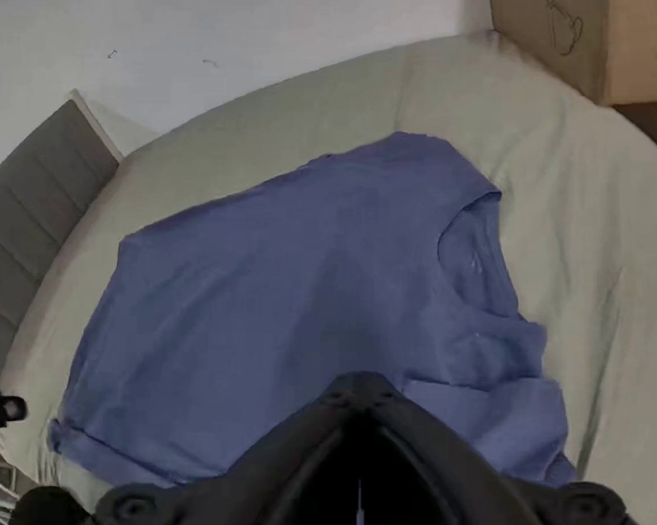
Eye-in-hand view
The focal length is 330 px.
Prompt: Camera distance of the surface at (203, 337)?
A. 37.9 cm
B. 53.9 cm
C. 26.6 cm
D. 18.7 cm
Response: A

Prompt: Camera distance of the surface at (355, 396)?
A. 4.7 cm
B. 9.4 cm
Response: B

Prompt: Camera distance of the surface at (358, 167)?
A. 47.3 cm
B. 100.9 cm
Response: A

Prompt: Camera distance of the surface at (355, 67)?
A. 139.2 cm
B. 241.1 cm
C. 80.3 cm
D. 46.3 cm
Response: C

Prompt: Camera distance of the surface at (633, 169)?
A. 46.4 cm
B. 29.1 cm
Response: B

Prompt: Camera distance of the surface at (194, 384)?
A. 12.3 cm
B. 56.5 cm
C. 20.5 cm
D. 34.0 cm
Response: D

